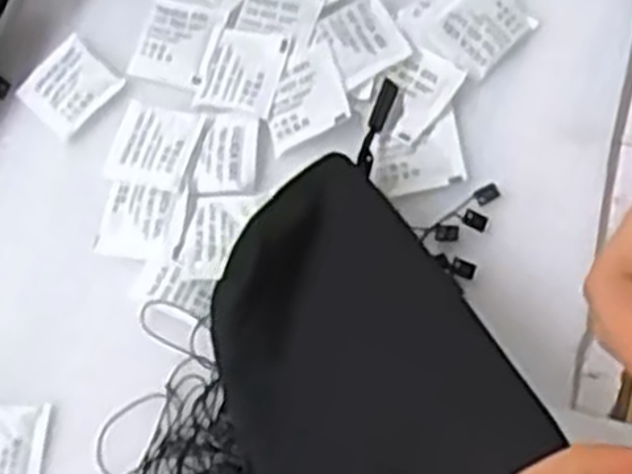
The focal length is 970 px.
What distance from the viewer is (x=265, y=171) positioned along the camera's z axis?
1.444ft

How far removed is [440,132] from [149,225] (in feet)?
0.444

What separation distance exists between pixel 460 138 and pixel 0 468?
24.2 cm

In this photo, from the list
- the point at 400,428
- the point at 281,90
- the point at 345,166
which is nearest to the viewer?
the point at 400,428

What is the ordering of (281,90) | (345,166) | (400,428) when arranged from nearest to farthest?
(400,428) → (345,166) → (281,90)

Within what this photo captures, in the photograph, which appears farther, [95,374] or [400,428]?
[95,374]

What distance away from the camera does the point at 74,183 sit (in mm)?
456

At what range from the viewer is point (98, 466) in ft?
1.359

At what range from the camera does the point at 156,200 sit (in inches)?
17.32

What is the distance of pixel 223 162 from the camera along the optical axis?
0.443 metres

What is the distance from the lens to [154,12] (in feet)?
1.554

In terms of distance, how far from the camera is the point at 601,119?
420mm

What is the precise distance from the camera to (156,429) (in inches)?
16.24

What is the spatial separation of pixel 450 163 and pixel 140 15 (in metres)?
0.169

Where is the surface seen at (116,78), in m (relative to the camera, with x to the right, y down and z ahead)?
(-0.093, -0.074, 0.464)

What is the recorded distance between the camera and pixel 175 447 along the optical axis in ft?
1.336

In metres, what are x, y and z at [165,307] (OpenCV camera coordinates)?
(-0.065, 0.030, 0.425)

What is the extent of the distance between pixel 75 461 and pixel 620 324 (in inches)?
10.43

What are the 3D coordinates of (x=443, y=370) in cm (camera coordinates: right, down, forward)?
(4.7, 4.9, 35.4)

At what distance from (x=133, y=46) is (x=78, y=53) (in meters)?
0.027

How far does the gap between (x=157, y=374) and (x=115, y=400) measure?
2.1 centimetres

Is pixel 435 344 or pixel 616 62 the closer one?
pixel 435 344

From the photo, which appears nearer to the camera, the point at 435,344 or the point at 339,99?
the point at 435,344
